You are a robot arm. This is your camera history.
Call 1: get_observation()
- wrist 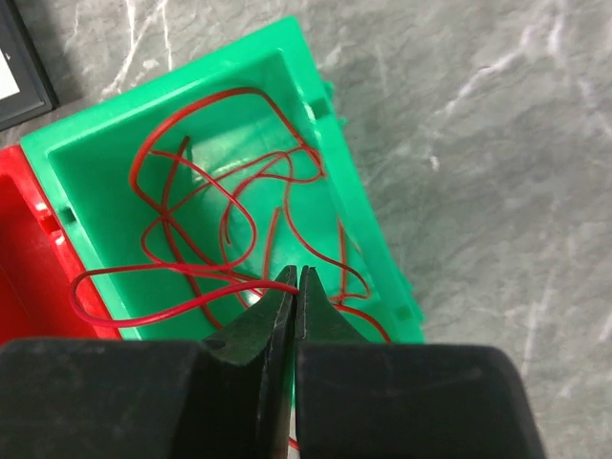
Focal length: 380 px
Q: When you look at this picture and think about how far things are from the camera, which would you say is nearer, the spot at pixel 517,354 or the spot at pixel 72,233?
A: spot at pixel 72,233
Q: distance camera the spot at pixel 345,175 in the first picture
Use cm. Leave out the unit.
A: 14.7
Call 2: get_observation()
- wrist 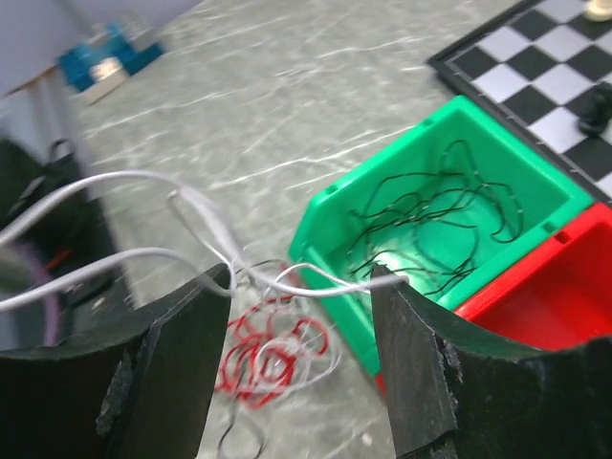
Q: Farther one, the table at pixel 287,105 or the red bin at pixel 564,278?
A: table
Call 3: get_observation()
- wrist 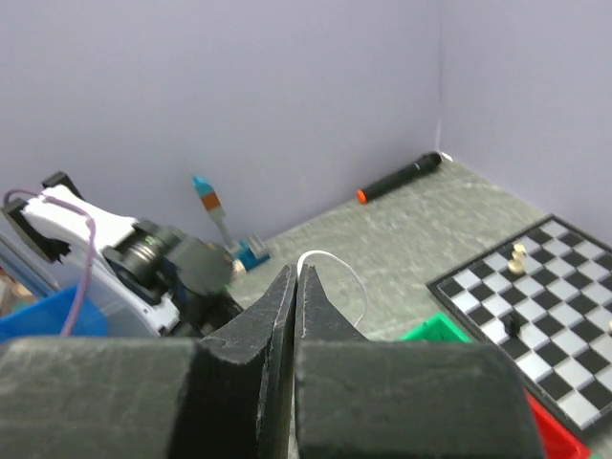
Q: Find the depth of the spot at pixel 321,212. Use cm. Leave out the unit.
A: 99.8
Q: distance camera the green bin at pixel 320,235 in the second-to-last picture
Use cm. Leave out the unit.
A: 30.5
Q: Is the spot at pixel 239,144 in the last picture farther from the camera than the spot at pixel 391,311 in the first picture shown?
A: Yes
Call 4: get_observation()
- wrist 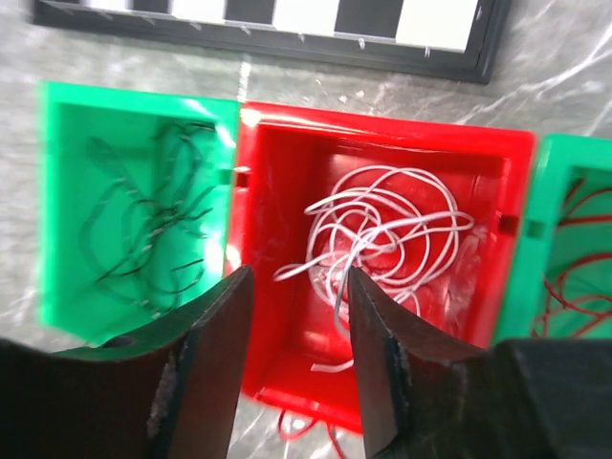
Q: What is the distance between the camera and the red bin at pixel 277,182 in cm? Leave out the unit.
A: 19.0
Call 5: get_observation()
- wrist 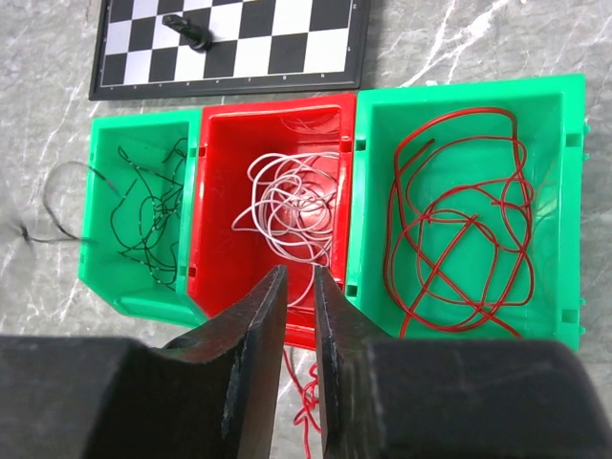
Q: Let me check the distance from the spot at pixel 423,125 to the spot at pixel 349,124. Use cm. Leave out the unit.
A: 4.5
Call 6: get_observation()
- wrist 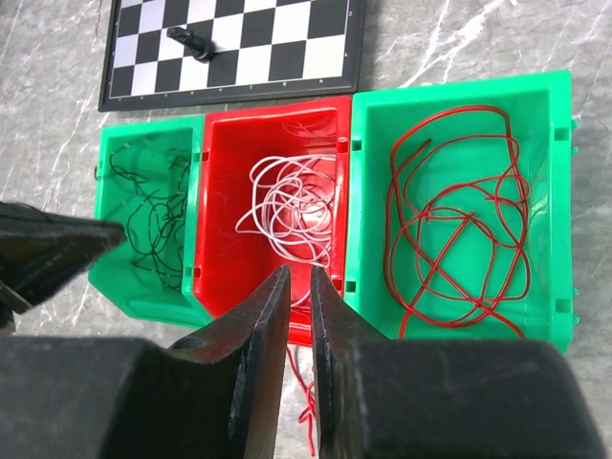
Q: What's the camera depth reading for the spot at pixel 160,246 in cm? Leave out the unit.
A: 38.9
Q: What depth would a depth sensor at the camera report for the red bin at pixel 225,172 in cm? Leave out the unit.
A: 29.9
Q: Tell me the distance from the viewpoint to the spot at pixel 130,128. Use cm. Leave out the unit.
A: 32.6
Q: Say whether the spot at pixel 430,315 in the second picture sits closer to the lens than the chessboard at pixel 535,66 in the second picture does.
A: Yes
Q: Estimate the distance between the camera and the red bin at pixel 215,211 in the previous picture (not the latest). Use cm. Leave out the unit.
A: 28.5
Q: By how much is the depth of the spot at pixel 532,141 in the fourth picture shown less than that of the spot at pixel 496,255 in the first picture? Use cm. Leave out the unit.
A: 9.2
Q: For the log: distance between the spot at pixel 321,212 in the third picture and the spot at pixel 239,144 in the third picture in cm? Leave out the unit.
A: 29.8
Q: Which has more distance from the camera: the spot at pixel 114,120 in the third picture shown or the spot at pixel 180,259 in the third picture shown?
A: spot at pixel 114,120 in the third picture shown
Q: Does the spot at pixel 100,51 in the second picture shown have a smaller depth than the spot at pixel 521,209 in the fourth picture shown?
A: No
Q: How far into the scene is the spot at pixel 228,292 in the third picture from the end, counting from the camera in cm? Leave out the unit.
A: 11.1
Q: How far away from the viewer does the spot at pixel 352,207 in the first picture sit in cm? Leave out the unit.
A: 14.9
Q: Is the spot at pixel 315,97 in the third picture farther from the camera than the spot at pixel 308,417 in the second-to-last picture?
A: Yes
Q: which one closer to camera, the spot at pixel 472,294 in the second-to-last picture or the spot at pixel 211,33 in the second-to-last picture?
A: spot at pixel 472,294 in the second-to-last picture
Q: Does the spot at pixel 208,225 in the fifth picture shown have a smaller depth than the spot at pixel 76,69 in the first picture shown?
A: No
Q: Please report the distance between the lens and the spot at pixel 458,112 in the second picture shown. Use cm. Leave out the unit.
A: 28.2
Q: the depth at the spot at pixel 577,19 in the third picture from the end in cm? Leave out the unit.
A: 19.1
